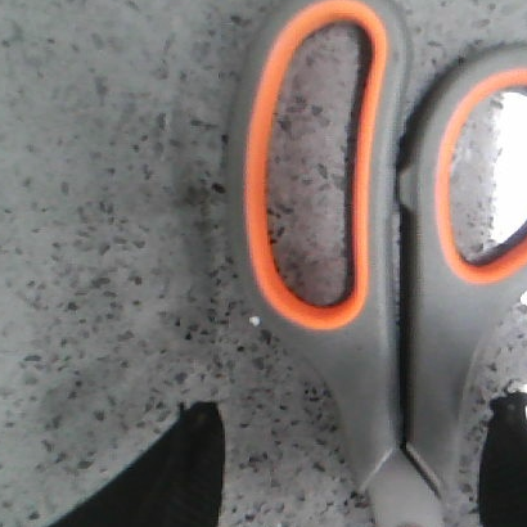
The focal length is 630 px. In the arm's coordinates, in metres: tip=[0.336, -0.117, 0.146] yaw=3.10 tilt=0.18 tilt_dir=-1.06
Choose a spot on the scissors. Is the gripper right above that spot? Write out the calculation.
Scissors: at (399, 383)
Where the gripper would land: (361, 398)
Gap right in the picture ≈ 0.009 m
Gap up in the picture ≈ 0.003 m
Picture right, in the arm's axes = (cos(yaw), sin(yaw)) = (cos(3.10), sin(3.10)) = (-0.999, 0.042)
Picture up, in the arm's axes = (-sin(yaw), cos(yaw)) = (-0.042, -0.999)
Move = gap right × picture right + gap up × picture up = 0.009 × (-0.999, 0.042) + 0.003 × (-0.042, -0.999) = (-0.009, -0.003) m
Target = tip + move = (0.336, -0.117) + (-0.009, -0.003) = (0.327, -0.120) m
Distance to move = √((-0.009)² + (-0.003)²) = 0.009 m
Lined up (within 0.02 m)? 0.009 < 0.02, so yes
